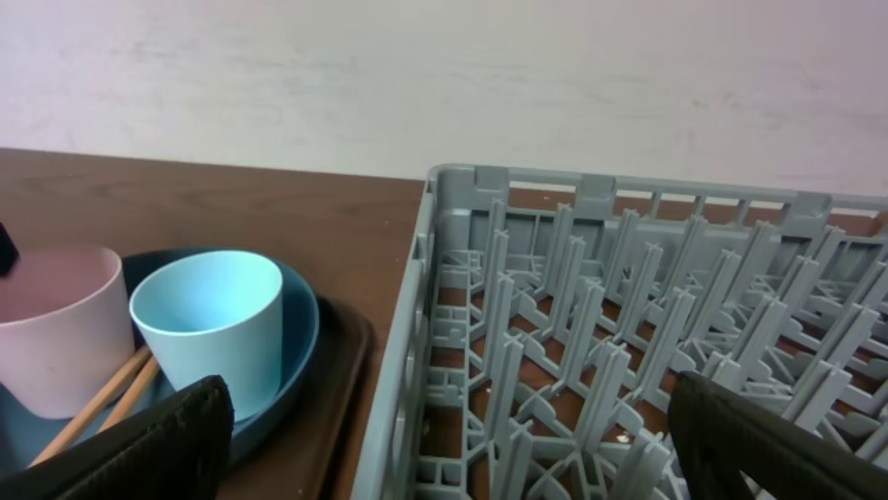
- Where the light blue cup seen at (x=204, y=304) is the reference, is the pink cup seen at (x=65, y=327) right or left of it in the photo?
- Left
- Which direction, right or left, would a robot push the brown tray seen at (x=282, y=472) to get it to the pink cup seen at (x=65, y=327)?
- Left
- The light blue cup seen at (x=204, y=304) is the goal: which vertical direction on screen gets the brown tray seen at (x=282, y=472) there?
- Up
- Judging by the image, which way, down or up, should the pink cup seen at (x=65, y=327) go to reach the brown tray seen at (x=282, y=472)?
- Down
